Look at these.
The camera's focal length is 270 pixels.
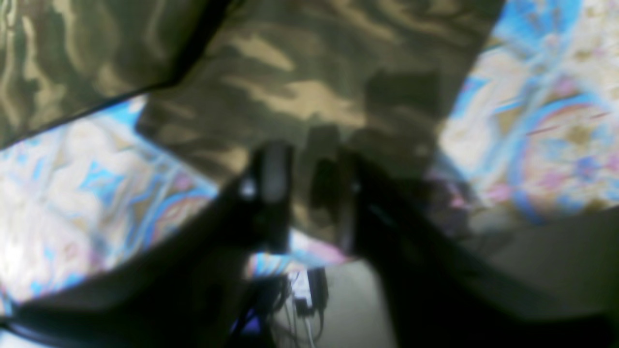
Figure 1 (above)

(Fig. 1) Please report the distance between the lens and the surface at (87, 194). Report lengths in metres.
0.177
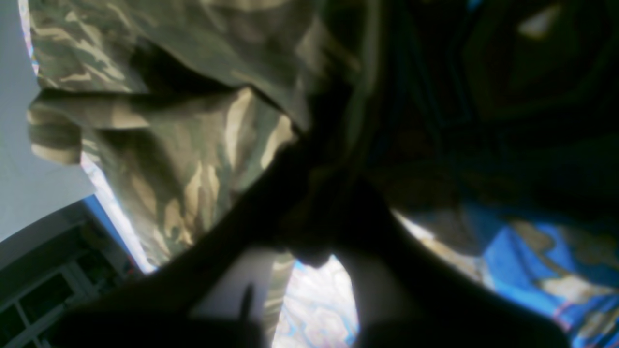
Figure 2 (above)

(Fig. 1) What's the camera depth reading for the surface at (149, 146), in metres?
0.160
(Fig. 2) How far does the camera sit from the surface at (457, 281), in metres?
0.052
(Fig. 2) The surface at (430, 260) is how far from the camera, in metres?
0.058
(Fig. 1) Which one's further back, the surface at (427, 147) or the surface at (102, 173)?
surface at (102, 173)
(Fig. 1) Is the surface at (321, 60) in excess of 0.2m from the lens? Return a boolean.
false
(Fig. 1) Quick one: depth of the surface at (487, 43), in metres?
0.139
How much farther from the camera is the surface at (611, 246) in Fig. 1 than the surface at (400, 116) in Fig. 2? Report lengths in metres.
0.055
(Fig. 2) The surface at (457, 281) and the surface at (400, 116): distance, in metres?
0.057
